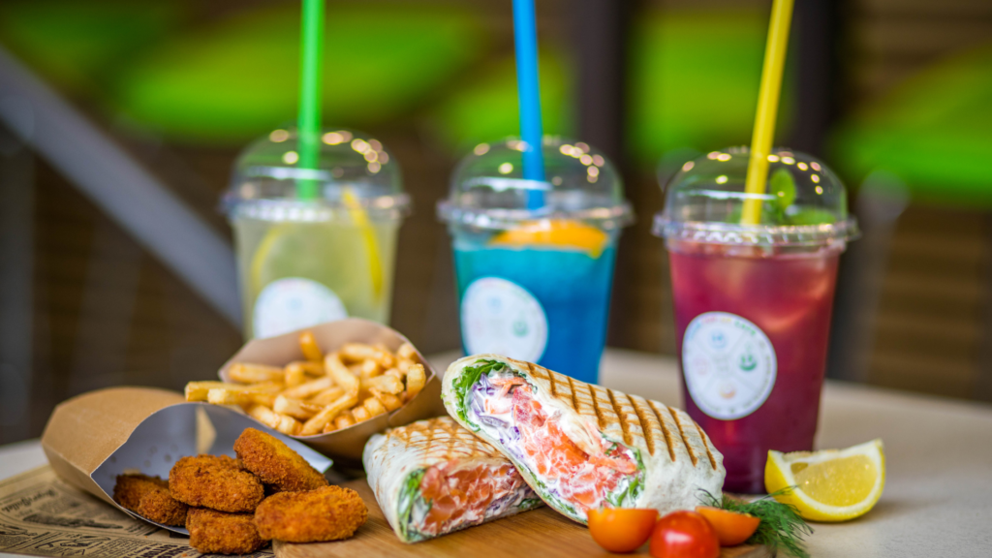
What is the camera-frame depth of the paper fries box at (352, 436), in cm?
120.3
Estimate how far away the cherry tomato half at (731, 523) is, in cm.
107.9
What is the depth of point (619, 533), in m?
1.072
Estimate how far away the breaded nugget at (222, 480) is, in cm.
110.4
